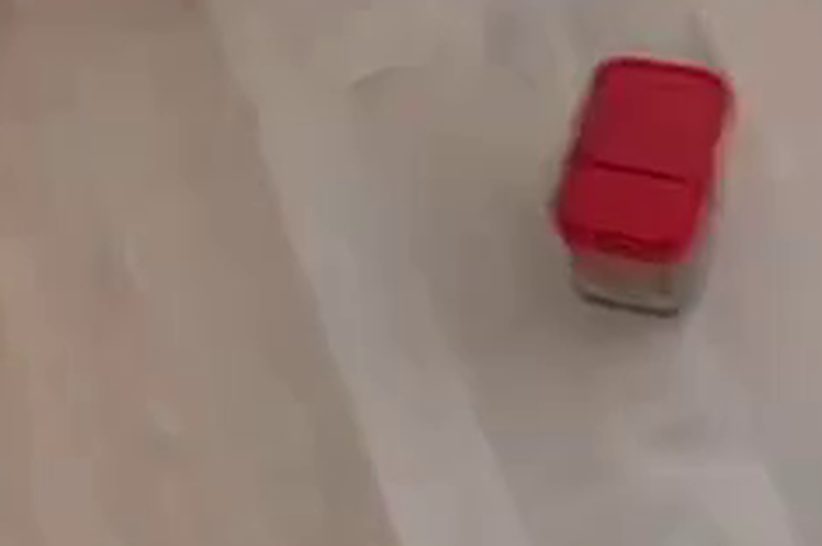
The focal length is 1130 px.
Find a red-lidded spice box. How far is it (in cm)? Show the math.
Pixel: (638, 187)
Edge pixels: (569, 172), (711, 194)
Span in the image = sqrt((711 - 569)^2 + (194 - 172)^2) = 144 px
Physical span ≈ 4.6 cm
Distance = focal length * physical span / span in the image = 1130 * 4.6 / 144 = 36.1 cm
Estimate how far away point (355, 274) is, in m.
0.473
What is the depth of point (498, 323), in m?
0.455
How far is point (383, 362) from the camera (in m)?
0.464
